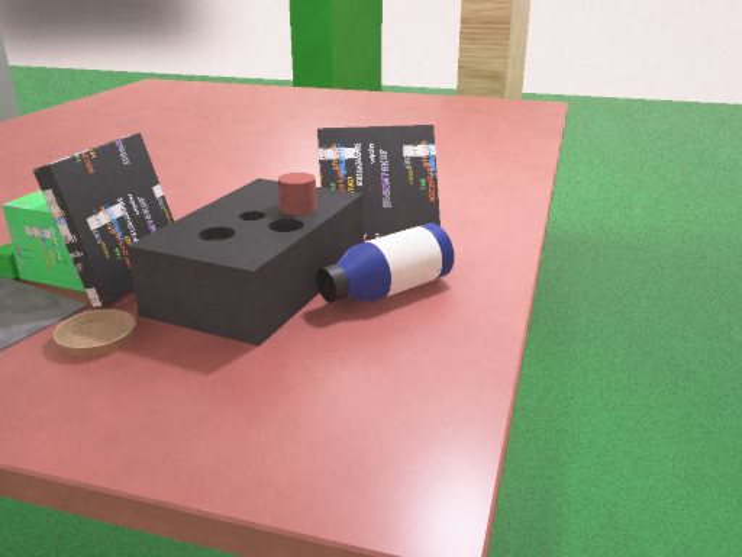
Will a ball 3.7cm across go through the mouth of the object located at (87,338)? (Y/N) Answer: Y
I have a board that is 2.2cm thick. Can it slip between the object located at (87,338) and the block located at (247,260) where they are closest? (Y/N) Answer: N
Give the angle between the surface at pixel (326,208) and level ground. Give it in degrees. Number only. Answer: 1
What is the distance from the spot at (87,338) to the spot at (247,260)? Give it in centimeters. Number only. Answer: 14.4
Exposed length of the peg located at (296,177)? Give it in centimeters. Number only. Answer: 2.9
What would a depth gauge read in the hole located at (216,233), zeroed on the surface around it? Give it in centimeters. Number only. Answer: 1.0
